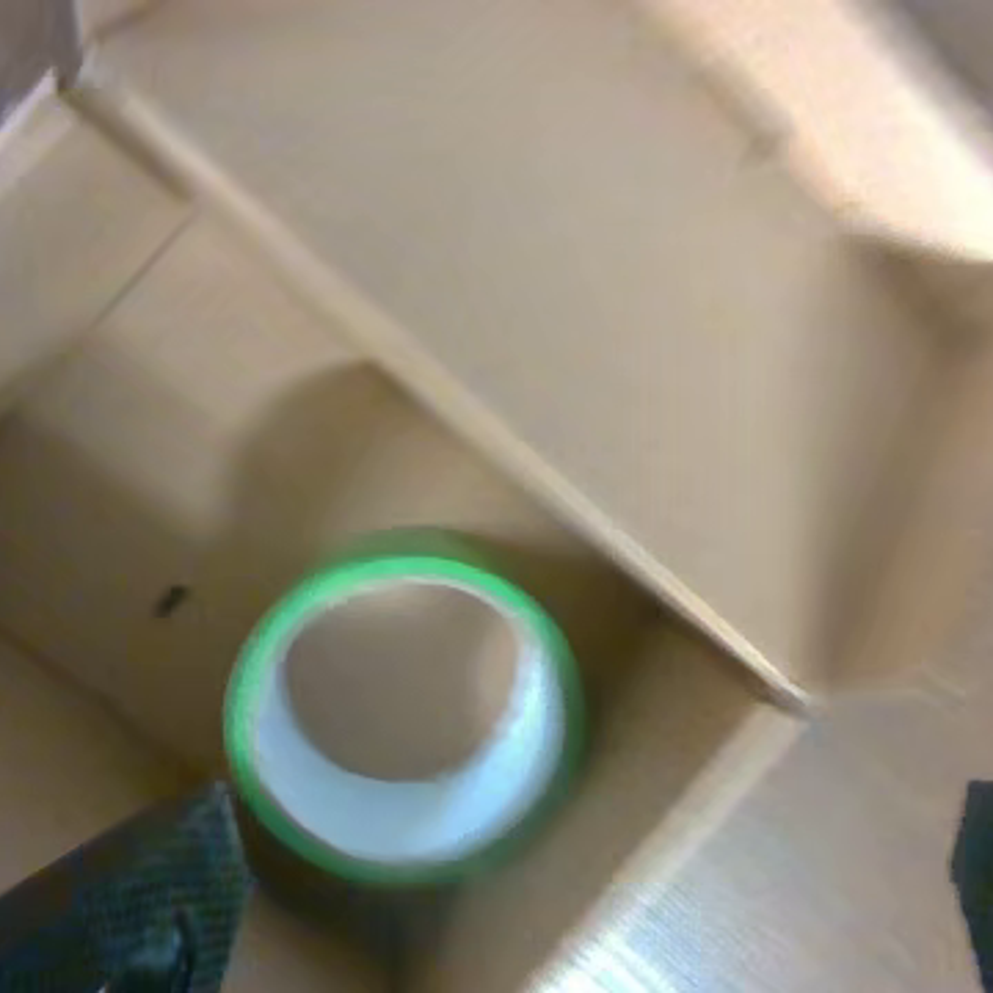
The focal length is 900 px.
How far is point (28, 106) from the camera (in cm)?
15.6
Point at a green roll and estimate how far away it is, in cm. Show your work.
Position in the image: (412, 831)
Endpoints: (280, 840), (526, 594)
Apparent size = √((526 − 280)² + (840 − 594)²) = 348 px
True size ≈ 9.0 cm
Distance = focal length × true size ÷ apparent size = 900 × 9.0 ÷ 348 = 23.3 cm
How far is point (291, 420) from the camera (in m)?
0.265
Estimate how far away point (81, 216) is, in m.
0.192
